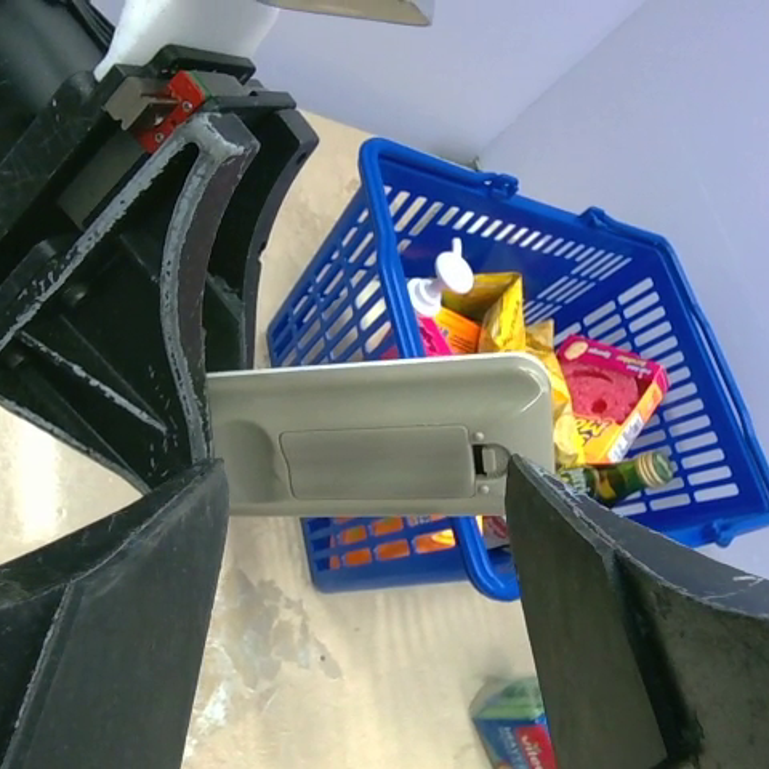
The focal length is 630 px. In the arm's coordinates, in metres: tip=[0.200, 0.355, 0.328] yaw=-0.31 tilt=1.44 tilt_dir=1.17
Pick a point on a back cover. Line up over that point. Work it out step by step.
Back cover: pixel (375, 460)
Where the gripper would land: (63, 646)
Offset right in the picture: about 0.019 m
Offset up in the picture: about 0.014 m
Picture right, in the arm's axes = (cos(yaw), sin(yaw)) = (cos(-0.31), sin(-0.31)) = (0.952, -0.305)
Picture up, in the arm's axes = (-sin(yaw), cos(yaw)) = (0.305, 0.952)
Move = offset right * picture right + offset up * picture up = 0.019 * (0.952, -0.305) + 0.014 * (0.305, 0.952) = (0.022, 0.008) m
Target = tip + move = (0.200, 0.355) + (0.022, 0.008) = (0.222, 0.363) m
Distance to move = sqrt(0.022^2 + 0.008^2) = 0.023 m
Lined up to begin with (within 0.02 m)? 0.023 >= 0.02, so no
